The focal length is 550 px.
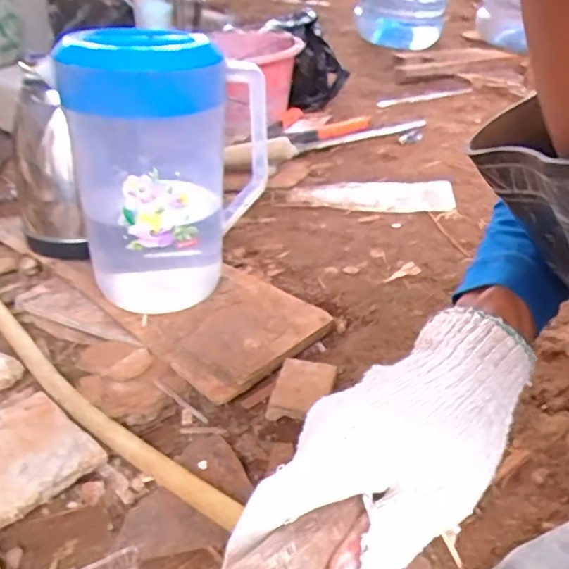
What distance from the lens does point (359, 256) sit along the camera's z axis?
69.6cm

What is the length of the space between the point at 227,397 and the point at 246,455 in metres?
0.061

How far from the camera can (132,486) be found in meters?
0.434

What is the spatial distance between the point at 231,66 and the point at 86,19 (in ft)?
3.789

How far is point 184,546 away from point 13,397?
23.5cm

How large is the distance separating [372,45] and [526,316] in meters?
1.442

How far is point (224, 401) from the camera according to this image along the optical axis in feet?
1.650

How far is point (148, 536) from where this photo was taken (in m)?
0.405

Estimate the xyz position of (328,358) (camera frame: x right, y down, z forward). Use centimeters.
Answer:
(4.4, 7.4, 55.1)

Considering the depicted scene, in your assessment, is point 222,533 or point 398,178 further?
point 398,178

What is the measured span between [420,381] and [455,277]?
0.399 meters

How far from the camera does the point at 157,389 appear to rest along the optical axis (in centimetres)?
51.1

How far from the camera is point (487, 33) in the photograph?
1.594 meters

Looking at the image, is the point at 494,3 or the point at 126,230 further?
the point at 494,3

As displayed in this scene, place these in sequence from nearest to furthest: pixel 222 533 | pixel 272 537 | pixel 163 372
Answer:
pixel 272 537
pixel 222 533
pixel 163 372

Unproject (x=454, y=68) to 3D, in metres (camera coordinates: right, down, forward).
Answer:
(0.391, -0.497, 1.269)

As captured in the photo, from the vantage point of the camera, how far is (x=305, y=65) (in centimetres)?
118.6

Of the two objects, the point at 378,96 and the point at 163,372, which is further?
the point at 378,96

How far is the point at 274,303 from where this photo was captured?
61.4cm

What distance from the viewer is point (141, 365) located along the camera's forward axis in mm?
536

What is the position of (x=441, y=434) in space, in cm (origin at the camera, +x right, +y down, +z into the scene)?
(7.3, 6.9, 25.6)

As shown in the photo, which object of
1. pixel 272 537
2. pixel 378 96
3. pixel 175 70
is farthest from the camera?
pixel 378 96

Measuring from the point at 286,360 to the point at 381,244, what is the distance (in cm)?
25.1
